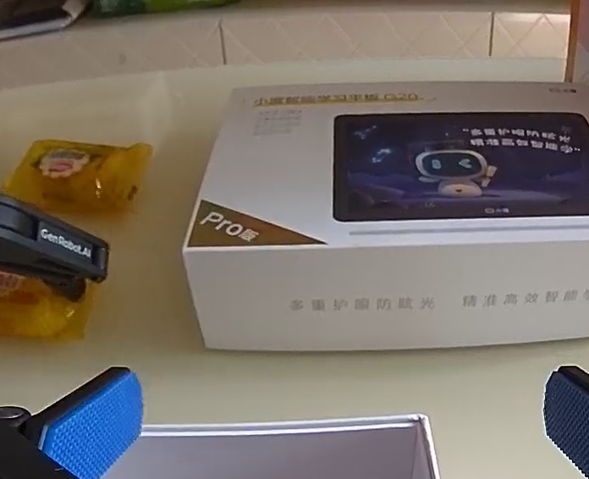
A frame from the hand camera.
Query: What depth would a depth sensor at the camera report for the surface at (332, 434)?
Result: 21.5 cm
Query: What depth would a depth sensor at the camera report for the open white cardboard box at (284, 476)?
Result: 23.2 cm
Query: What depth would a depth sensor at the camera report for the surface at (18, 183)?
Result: 43.1 cm
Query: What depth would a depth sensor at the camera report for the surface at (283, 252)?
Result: 28.7 cm
